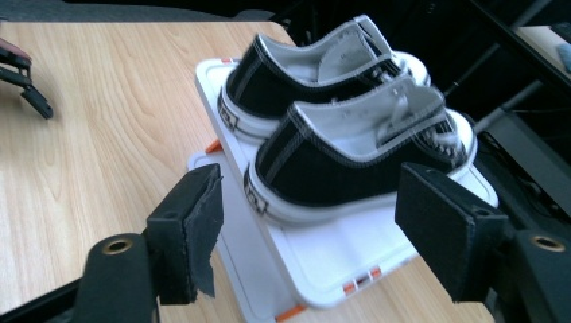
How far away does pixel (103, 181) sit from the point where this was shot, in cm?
36.1 cm.
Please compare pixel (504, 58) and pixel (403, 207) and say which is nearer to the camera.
Pixel (403, 207).
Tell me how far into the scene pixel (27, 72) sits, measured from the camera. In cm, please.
36.2 cm.
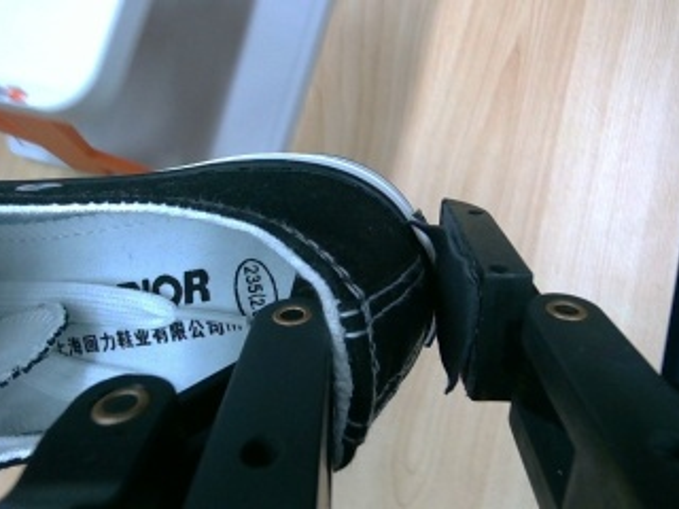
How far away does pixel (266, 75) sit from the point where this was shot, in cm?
36.7 cm.
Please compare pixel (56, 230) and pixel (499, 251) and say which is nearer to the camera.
Pixel (499, 251).
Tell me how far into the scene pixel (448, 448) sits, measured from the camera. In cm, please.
30.3 cm.
